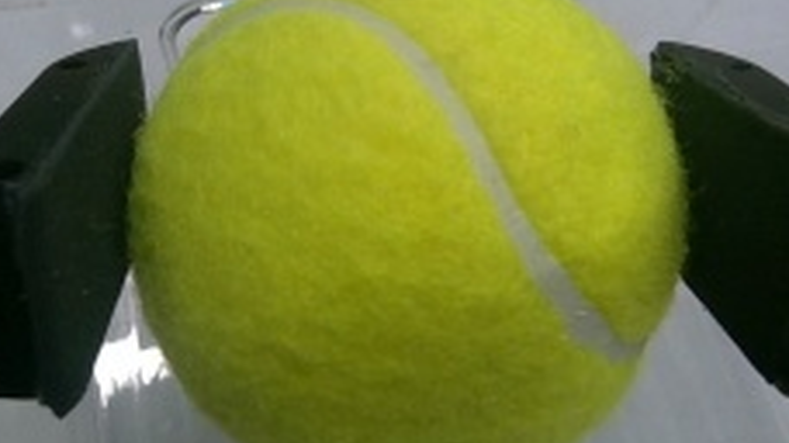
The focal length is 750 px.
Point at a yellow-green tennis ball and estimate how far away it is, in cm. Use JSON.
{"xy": [410, 178], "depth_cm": 7.7}
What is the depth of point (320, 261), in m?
0.08
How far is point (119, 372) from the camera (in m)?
0.17
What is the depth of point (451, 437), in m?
0.08
